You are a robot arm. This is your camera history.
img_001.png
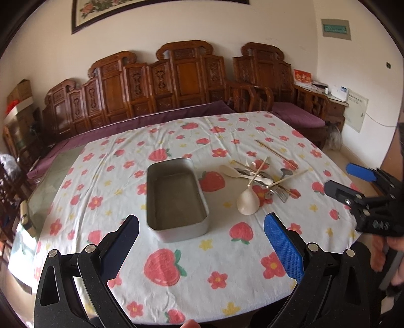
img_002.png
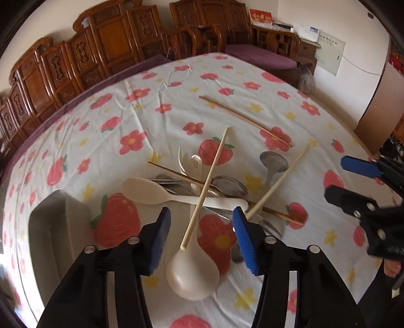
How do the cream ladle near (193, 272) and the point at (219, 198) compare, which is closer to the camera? the cream ladle near (193, 272)
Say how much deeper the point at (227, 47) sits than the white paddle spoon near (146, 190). ~0.679 m
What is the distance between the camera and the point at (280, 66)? ~0.704 m
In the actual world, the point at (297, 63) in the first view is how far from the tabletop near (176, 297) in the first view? ~2.159 m
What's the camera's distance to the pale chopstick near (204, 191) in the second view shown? ~0.169 m
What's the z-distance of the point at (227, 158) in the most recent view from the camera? ~0.215 m
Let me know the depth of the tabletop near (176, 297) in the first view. ~0.203 m
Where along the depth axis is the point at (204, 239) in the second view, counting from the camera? ~0.160 m
